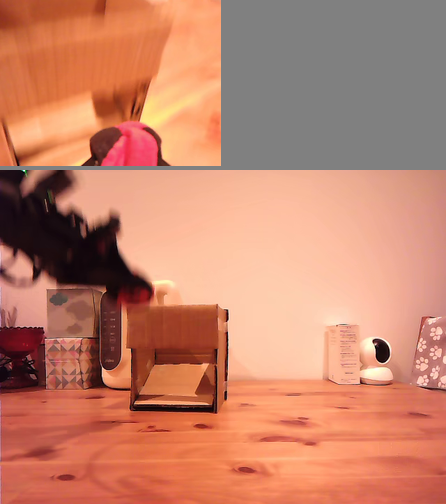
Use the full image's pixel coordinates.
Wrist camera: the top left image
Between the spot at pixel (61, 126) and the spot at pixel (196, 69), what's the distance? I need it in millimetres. 393 mm
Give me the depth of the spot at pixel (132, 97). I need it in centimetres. 25.7 cm
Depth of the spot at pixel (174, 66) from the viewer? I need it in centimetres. 54.8 cm
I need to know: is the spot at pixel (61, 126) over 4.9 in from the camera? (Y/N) Y
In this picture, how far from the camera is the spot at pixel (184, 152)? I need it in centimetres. 37.1 cm
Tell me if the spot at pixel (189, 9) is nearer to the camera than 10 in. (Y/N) N
